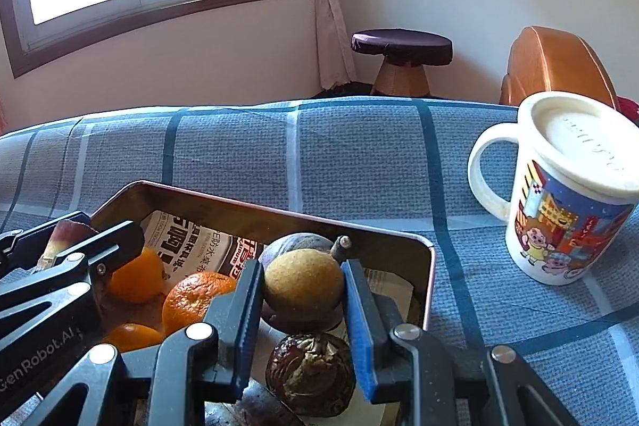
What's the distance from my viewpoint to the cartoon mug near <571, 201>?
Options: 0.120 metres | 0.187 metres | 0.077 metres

0.120 metres

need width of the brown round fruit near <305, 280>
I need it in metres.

0.027 metres.

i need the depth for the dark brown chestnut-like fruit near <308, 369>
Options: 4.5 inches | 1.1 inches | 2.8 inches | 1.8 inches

4.5 inches

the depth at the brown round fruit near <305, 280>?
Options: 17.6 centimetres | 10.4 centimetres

10.4 centimetres

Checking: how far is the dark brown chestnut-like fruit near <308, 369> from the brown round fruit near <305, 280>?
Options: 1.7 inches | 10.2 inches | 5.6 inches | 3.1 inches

1.7 inches

